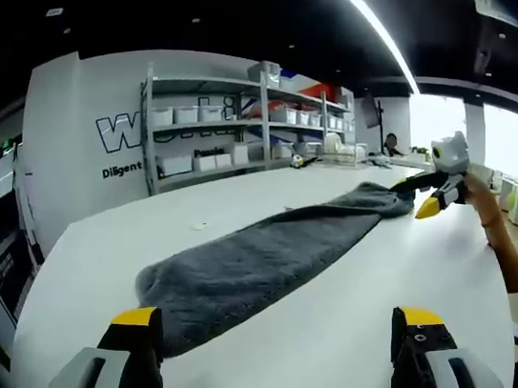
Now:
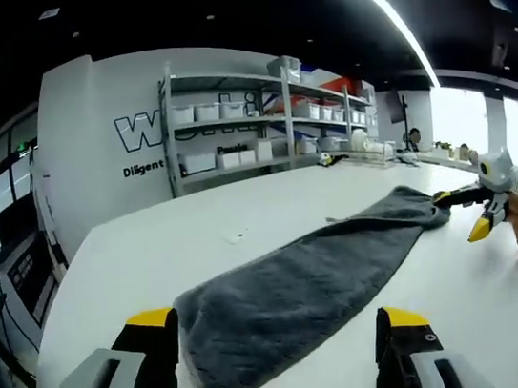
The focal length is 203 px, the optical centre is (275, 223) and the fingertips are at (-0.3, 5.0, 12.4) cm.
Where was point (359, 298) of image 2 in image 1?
[305, 271]
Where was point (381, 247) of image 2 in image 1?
[335, 230]
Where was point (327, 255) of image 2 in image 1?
[281, 236]
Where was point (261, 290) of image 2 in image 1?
[213, 262]
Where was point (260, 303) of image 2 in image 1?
[211, 272]
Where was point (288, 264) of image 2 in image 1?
[242, 243]
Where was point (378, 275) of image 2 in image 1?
[327, 251]
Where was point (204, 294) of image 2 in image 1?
[163, 265]
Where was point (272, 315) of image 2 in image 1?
[220, 281]
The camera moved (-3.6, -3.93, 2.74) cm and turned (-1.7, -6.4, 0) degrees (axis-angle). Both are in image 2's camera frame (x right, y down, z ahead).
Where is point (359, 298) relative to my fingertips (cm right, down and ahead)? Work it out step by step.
Same point in image 1: (305, 271)
Lens distortion: too large to triangulate
Estimated depth ≈ 21.9 cm
Right of the camera ≈ 10.1 cm
Down from the camera ≈ 9.2 cm
From the fingertips = (right, down, depth) - fingertips = (10.1, 9.2, 21.9) - (-0.3, 5.0, 12.4) = (10.4, 4.2, 9.5) cm
Between the fingers? no
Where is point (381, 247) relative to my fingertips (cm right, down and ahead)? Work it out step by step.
Same point in image 1: (335, 230)
Lens distortion: too large to triangulate
Estimated depth ≈ 31.3 cm
Right of the camera ≈ 18.1 cm
Down from the camera ≈ 4.2 cm
From the fingertips = (right, down, depth) - fingertips = (18.1, 4.2, 31.3) - (-0.3, 5.0, 12.4) = (18.4, -0.8, 18.9) cm
Between the fingers? no
